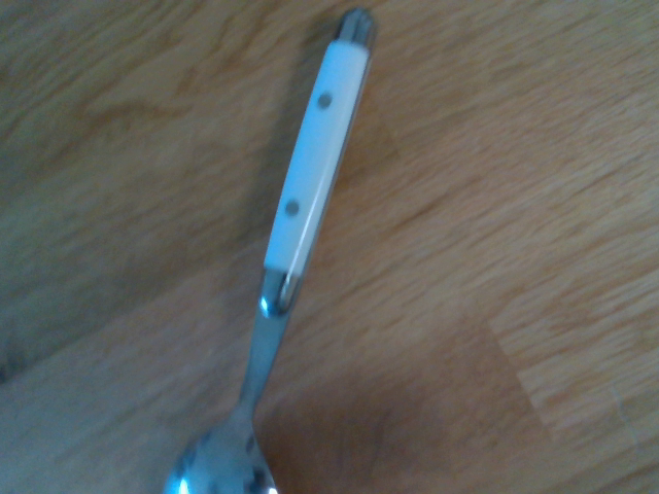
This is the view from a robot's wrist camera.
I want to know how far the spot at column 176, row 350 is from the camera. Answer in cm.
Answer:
21.8cm.
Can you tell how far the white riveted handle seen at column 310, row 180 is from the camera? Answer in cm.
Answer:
19.8cm.
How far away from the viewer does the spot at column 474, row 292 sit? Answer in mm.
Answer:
207mm.
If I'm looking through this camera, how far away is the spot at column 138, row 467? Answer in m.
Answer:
0.215m.
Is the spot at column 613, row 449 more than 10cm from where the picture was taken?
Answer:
Yes.
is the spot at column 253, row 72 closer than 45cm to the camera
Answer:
Yes.
